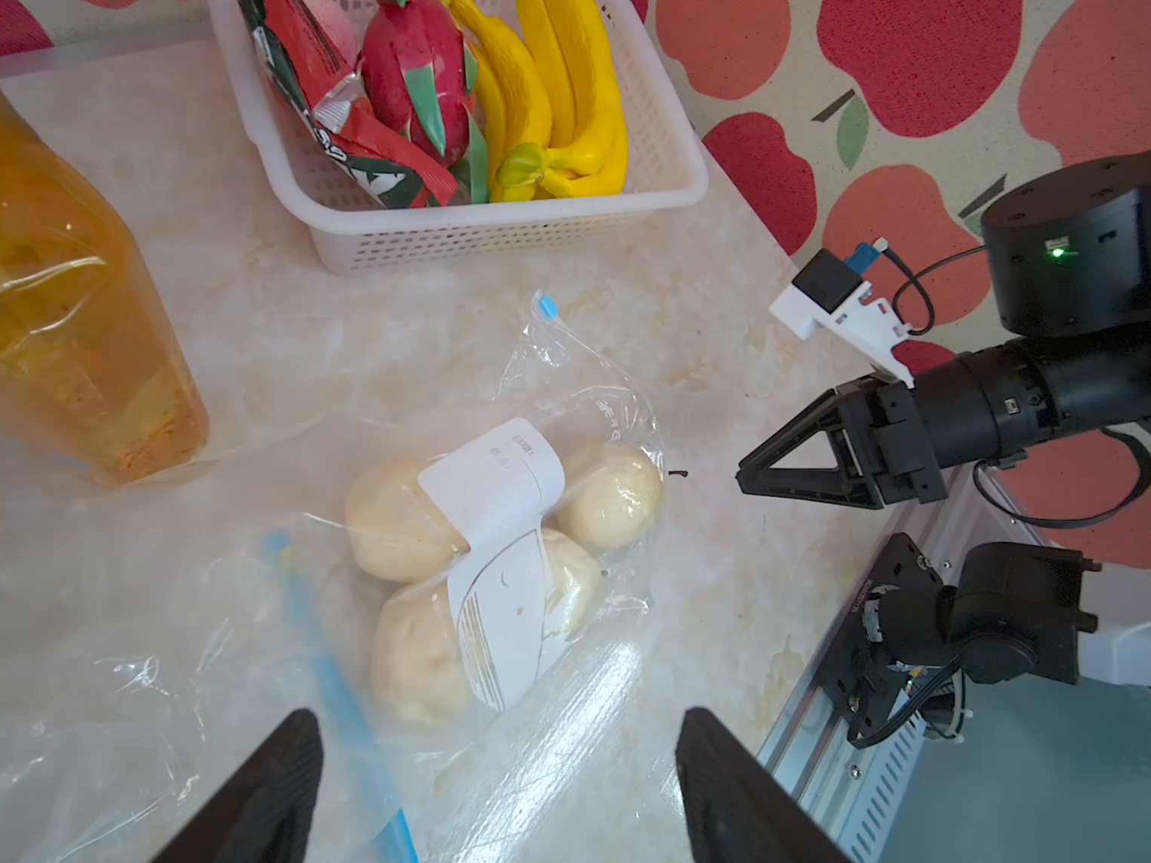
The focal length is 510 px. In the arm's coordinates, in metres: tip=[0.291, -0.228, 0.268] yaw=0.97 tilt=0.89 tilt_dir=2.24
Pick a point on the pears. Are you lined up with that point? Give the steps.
Pears: at (392, 518)
Going straight down, the gripper lands at: (372, 679)
Offset right in the image ≈ 0.002 m
Offset up in the image ≈ 0.082 m
Image right, in the arm's axes = (cos(yaw), sin(yaw)) = (cos(0.97), sin(0.97)) = (0.565, 0.825)
Image up, in the arm's axes = (-sin(yaw), cos(yaw)) = (-0.825, 0.565)
Move = offset right × image right + offset up × image up = 0.002 × (0.565, 0.825) + 0.082 × (-0.825, 0.565) = (-0.067, 0.048) m
New position = tip + move = (0.291, -0.228) + (-0.067, 0.048) = (0.224, -0.180) m
Length of the move = √((-0.067)² + 0.048²) = 0.082 m
Lined up (within 0.02 m)? 0.082 ≥ 0.02, so no
